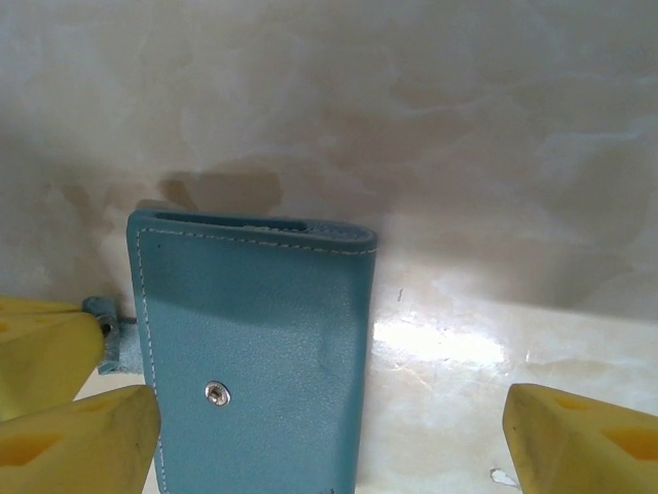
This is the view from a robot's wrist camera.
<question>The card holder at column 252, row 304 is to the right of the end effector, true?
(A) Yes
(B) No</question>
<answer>(B) No</answer>
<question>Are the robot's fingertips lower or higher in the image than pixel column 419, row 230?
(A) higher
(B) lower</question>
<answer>(B) lower</answer>
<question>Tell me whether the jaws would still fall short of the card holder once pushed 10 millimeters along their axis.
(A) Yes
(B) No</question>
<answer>(A) Yes</answer>
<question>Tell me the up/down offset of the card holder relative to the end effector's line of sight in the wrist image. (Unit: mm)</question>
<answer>11 millimeters up</answer>
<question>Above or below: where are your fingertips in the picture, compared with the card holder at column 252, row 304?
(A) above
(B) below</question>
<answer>(B) below</answer>
